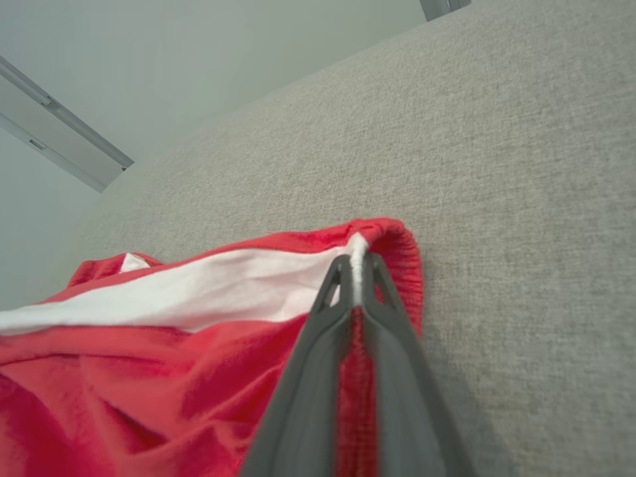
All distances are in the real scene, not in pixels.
pixel (x=489, y=293)–pixel (x=48, y=329) distance ... 17.8 centimeters
depth of pixel (x=69, y=63) ... 76.2 centimeters
closer: pixel (x=267, y=39) or pixel (x=236, y=194) ... pixel (x=236, y=194)
range to pixel (x=48, y=329) ... 14.6 centimeters
pixel (x=236, y=194) → pixel (x=267, y=39) length ... 50.7 centimeters
